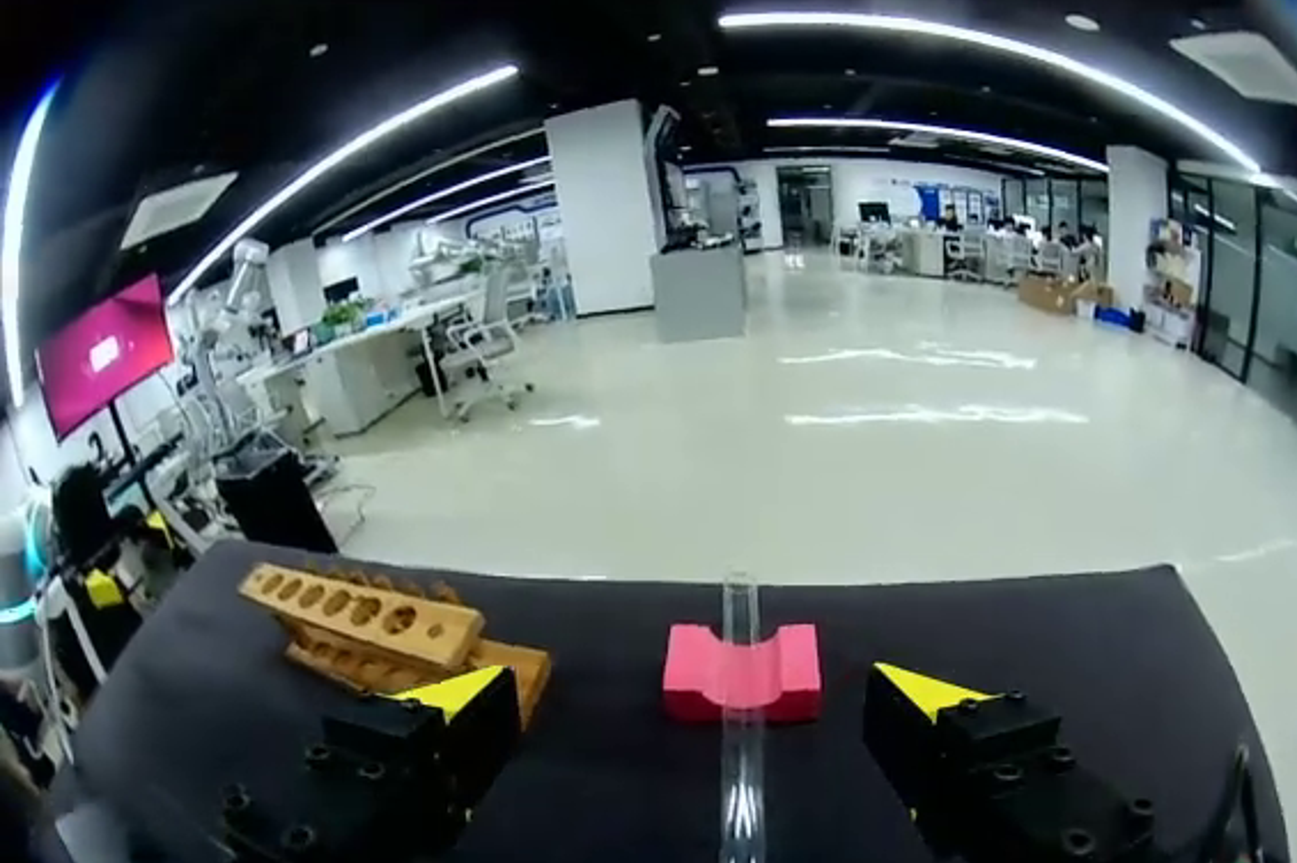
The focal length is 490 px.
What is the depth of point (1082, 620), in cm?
26.6
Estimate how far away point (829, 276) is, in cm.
535.7
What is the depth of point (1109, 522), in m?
1.528
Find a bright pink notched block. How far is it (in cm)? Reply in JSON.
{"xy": [772, 678], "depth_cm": 23.9}
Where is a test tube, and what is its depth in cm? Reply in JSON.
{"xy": [742, 749], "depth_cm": 23.2}
